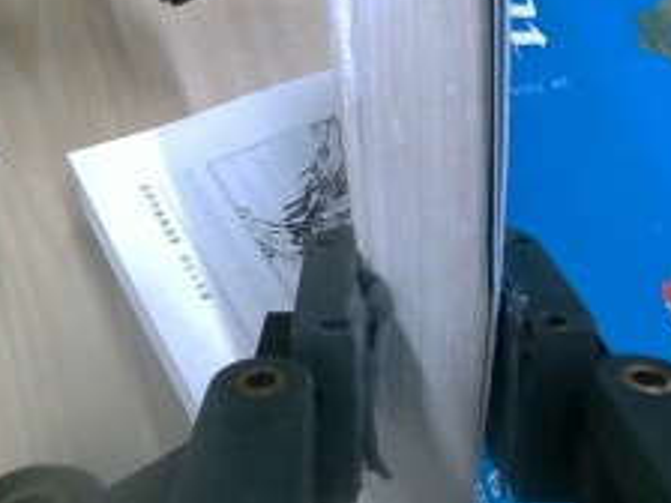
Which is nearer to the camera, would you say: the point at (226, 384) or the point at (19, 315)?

the point at (226, 384)

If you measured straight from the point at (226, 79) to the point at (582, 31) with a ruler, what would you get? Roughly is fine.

139 millimetres

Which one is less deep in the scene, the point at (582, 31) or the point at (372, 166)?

the point at (372, 166)

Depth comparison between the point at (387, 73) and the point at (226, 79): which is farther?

the point at (226, 79)

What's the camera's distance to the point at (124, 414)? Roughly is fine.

187 millimetres

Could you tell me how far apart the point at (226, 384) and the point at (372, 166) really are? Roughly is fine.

37 millimetres

